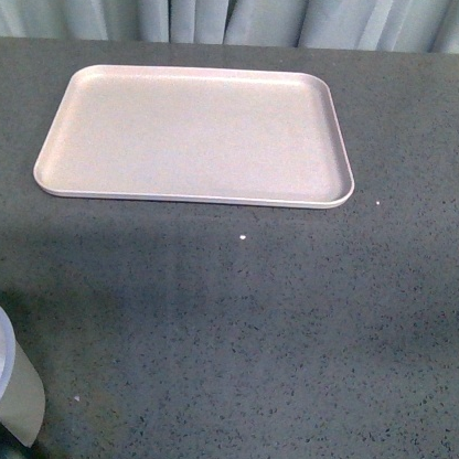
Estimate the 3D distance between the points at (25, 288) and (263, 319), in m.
0.19
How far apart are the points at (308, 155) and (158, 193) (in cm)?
16.7
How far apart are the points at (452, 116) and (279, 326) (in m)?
0.36
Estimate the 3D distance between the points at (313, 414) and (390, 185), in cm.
25.2
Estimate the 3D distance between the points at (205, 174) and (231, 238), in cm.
8.3
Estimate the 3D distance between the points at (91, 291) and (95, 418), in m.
0.10
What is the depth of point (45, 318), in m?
0.34
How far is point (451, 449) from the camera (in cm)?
28.0
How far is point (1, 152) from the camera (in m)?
0.46
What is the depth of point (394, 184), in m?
0.43
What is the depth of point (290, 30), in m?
0.62
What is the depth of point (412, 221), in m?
0.40
